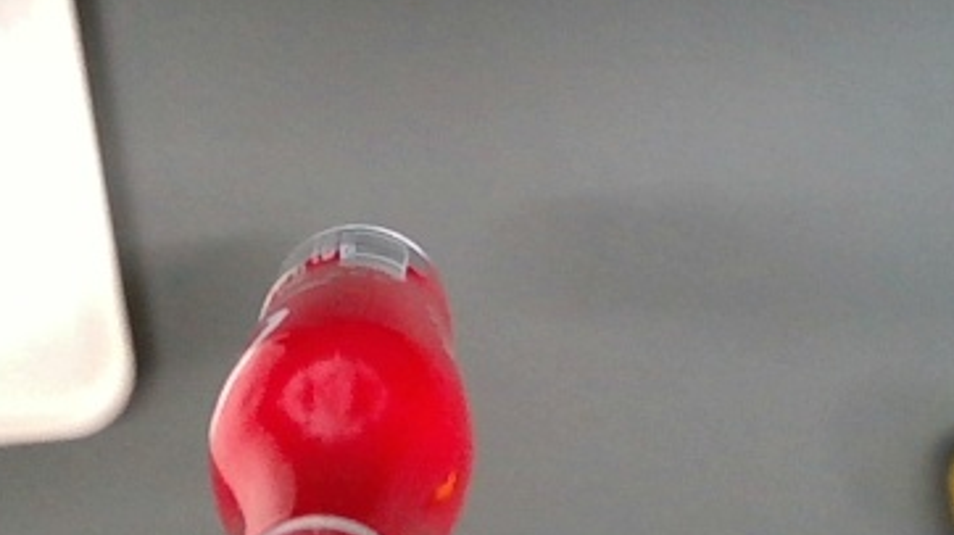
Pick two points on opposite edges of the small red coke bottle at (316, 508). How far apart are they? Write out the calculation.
Physical size ≈ 4.2 cm
Edge pixels: (220, 508), (459, 508)
Size in pixels = 459 - 220 = 239 px
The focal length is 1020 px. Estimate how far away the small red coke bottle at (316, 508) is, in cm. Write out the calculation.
Depth = focal length · physical size / size in pixels = 1020 · 4.2 / 239 = 17.9 cm
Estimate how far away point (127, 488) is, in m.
0.47
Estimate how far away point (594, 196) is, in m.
0.44
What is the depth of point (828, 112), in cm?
43.6
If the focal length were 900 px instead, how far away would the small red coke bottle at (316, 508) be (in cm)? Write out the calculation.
Depth = focal length · physical size / size in pixels = 900 · 4.2 / 239 = 15.8 cm
